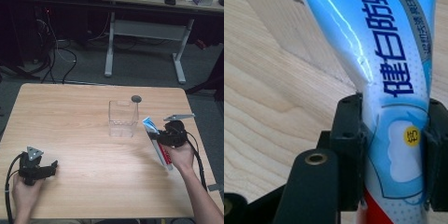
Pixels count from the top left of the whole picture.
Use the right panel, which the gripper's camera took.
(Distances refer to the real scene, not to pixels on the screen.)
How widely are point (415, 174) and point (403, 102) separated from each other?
0.02 m

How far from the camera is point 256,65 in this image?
253mm

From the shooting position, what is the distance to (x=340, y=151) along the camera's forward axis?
0.08 metres

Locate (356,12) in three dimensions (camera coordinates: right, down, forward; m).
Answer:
(0.007, -0.033, 0.089)

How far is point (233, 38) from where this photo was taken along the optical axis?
27.6 centimetres

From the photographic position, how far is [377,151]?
0.273 ft

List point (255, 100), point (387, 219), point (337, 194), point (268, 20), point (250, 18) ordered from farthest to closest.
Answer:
point (250, 18)
point (255, 100)
point (268, 20)
point (387, 219)
point (337, 194)

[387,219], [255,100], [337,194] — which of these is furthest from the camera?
[255,100]

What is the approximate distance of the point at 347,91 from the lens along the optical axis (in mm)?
217

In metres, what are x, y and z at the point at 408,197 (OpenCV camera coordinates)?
(0.022, 0.026, 0.081)

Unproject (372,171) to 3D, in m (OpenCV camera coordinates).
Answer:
(0.012, 0.019, 0.083)

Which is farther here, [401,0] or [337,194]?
[401,0]

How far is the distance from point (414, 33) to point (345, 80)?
0.13 meters

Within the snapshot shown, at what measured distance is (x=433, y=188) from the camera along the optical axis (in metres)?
0.08

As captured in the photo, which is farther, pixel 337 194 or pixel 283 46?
pixel 283 46

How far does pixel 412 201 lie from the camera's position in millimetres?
81

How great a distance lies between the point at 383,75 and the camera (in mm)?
86

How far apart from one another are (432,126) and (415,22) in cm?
3.6

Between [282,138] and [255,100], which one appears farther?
[255,100]

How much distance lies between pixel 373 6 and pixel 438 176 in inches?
2.34

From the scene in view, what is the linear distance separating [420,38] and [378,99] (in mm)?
26

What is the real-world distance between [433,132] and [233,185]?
0.17m

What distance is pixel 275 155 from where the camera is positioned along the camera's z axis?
208 millimetres
